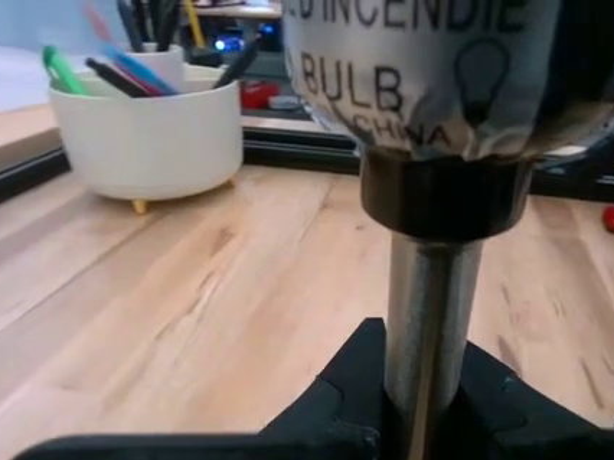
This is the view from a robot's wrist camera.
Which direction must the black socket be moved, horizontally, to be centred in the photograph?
Left

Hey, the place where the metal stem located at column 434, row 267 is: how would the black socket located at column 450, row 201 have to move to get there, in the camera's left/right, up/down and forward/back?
Left by 0.1 centimeters, down by 0.8 centimeters, forward by 0.5 centimeters

